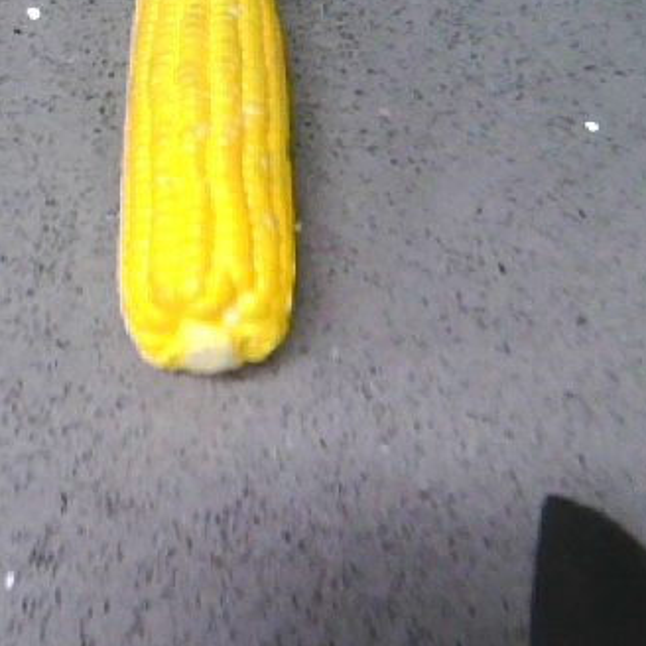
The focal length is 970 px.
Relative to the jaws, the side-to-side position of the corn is 5 millimeters left.
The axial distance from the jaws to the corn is 150 millimeters.
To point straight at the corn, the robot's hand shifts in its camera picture up.
